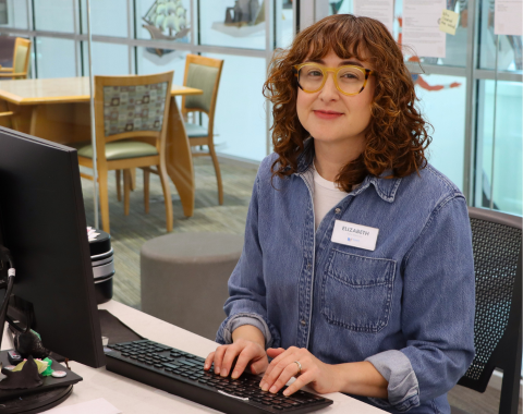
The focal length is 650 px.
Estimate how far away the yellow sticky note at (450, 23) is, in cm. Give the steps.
Endpoints: (452, 10), (445, 32)
True span: about 8.7 cm
Span in the image = sqrt((452 - 445)^2 + (32 - 10)^2) = 23 px
Depth = focal length * true span / span in the image = 650 * 8.7 / 23 = 245.9 cm
